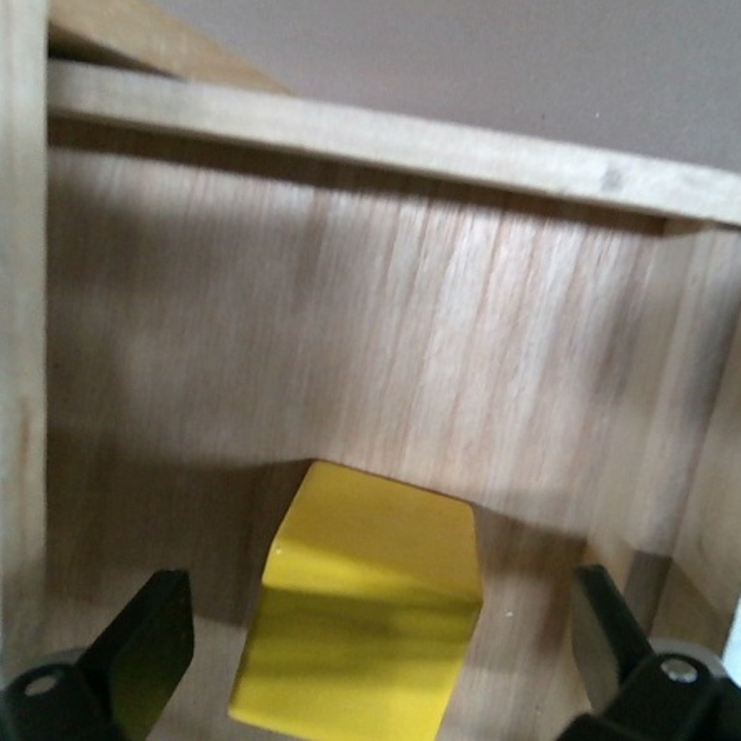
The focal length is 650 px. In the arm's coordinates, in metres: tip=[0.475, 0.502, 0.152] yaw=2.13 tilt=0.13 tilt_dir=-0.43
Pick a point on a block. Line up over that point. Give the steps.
Block: at (361, 625)
Going straight down, the gripper lands at: (382, 578)
Error right in the picture ≈ -0.001 m
Error up in the picture ≈ 0.002 m
Picture right, in the arm's axes = (cos(yaw), sin(yaw)) = (cos(2.13), sin(2.13)) = (-0.531, 0.848)
Picture up, in the arm's axes = (-sin(yaw), cos(yaw)) = (-0.848, -0.531)
Move = error right * picture right + error up * picture up = -0.001 * (-0.531, 0.848) + 0.002 * (-0.848, -0.531) = (-0.001, -0.002) m
Target = tip + move = (0.475, 0.502) + (-0.001, -0.002) = (0.474, 0.500) m
Length of the move = sqrt((-0.001)^2 + (-0.002)^2) = 0.002 m
Lined up before the move (within 0.02 m)? 0.002 < 0.02, so yes
